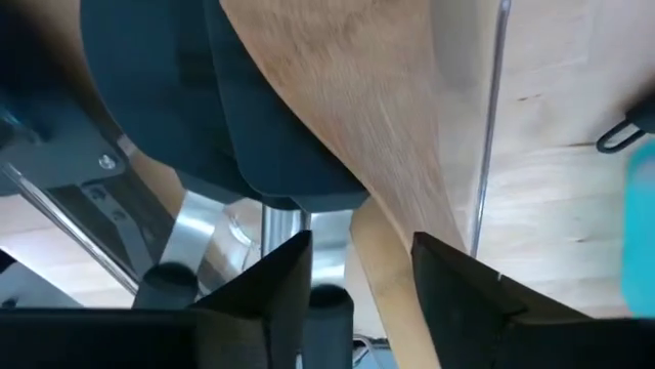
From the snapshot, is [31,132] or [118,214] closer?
[31,132]

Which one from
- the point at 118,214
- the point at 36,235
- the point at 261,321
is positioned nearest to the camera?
the point at 261,321

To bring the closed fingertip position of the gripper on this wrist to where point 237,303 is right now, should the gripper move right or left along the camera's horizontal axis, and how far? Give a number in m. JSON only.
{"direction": "left", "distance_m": 0.027}

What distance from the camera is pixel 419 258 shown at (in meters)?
0.098

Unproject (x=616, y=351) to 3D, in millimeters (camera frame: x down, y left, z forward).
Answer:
(19, -33, 38)

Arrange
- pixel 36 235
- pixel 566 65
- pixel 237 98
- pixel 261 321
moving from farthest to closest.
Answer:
pixel 36 235
pixel 566 65
pixel 237 98
pixel 261 321

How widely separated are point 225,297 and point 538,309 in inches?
2.27

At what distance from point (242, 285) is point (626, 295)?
343 mm

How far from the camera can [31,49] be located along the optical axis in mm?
164

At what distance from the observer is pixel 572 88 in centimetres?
16.9

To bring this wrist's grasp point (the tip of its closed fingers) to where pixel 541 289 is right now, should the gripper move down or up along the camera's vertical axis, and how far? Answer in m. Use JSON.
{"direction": "down", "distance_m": 0.069}

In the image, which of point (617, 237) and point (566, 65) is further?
point (617, 237)

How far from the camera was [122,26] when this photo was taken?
11.6 centimetres

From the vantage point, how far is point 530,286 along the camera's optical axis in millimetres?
283

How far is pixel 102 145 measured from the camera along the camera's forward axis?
19.1 centimetres

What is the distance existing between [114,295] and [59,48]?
27.5 centimetres

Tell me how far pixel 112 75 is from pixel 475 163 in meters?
0.192

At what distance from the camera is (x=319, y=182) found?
11.5 centimetres

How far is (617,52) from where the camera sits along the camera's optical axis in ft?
0.513

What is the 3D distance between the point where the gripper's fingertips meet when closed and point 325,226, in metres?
0.021

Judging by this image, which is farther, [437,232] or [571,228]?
[571,228]

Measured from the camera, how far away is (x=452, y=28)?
0.510 feet

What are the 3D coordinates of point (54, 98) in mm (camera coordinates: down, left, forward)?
(-47, 145, 173)

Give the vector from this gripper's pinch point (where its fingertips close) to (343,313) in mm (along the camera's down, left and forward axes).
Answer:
(37, 4, 38)

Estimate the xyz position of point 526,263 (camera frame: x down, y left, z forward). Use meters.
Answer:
(0.061, -0.157, 0.264)
